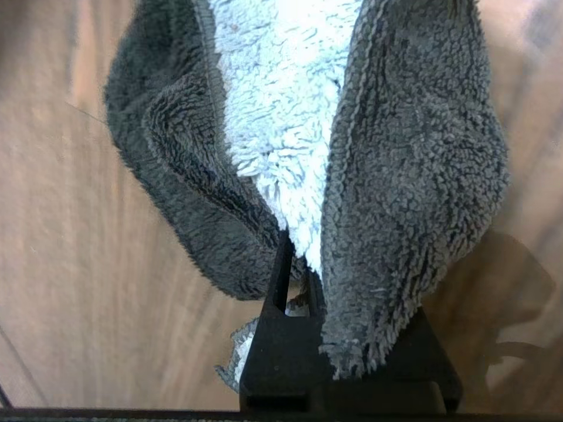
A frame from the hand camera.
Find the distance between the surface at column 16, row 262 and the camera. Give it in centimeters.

Around 26.8 centimeters.

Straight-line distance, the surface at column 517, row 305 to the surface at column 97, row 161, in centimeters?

Close to 19.5 centimeters.

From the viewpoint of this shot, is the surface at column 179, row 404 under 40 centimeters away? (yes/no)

yes

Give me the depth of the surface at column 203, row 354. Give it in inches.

The surface at column 203, row 354 sits about 8.0 inches away.

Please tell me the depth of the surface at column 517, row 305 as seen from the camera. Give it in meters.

I'd say 0.121 meters.

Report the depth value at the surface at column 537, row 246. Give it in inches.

Estimated at 4.4 inches.

